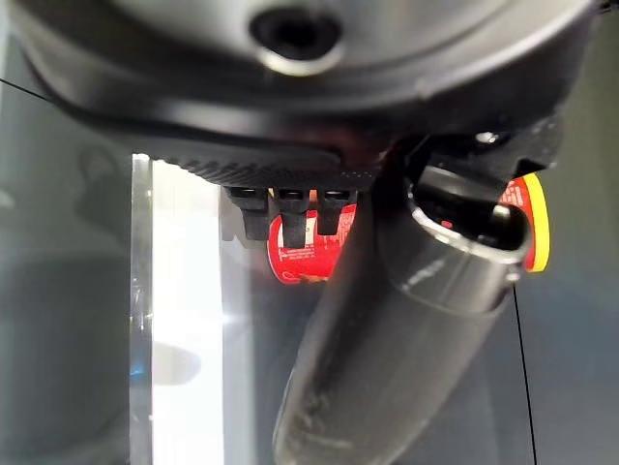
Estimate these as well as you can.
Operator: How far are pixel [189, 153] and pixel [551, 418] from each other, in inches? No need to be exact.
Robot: 18 in.
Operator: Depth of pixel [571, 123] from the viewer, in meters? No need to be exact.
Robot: 0.35 m.
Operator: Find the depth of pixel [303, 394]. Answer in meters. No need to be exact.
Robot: 0.10 m.
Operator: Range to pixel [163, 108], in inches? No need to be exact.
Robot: 2 in.
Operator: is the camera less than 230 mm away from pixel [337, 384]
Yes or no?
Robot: Yes.
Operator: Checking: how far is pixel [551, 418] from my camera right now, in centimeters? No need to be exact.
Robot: 35 cm.
